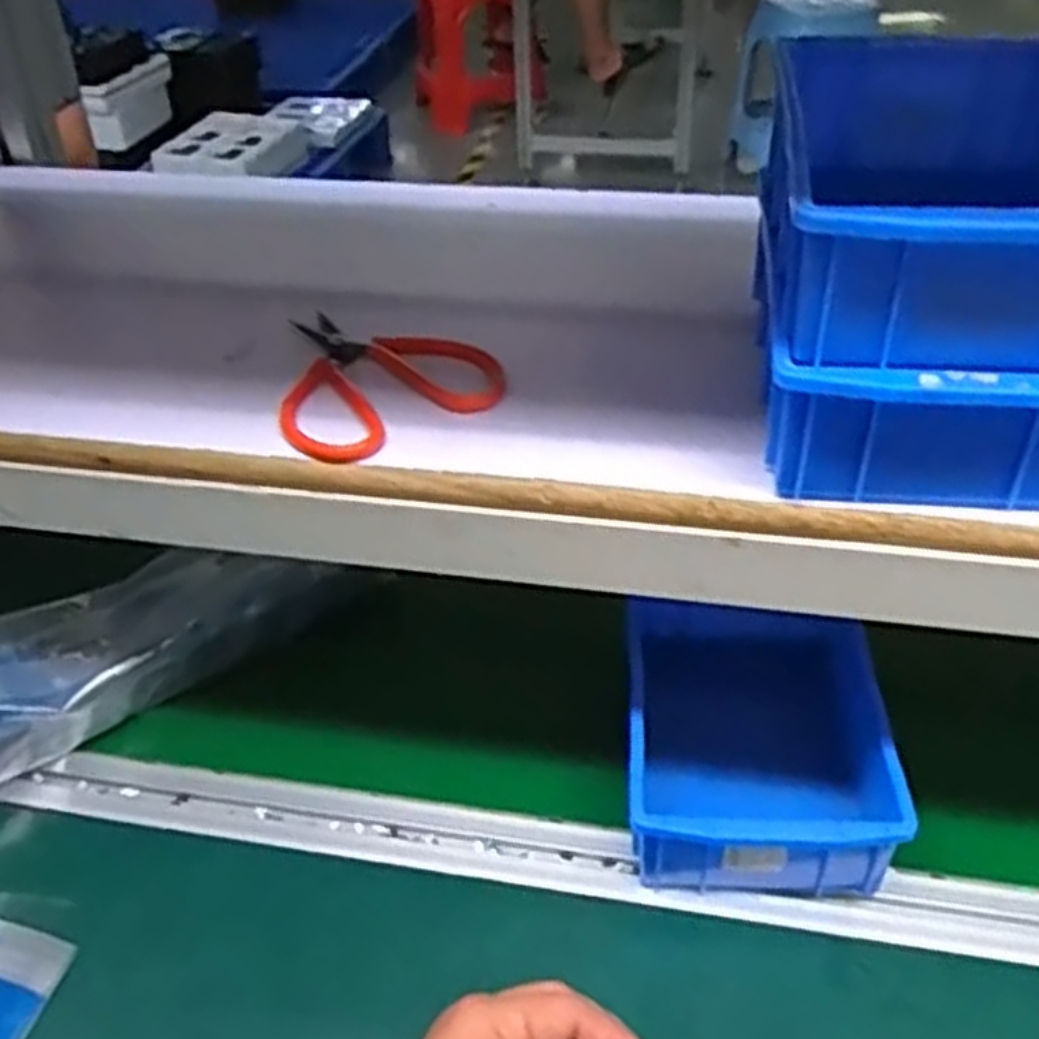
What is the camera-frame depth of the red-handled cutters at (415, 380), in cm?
51.7
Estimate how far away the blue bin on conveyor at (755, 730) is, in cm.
59.3
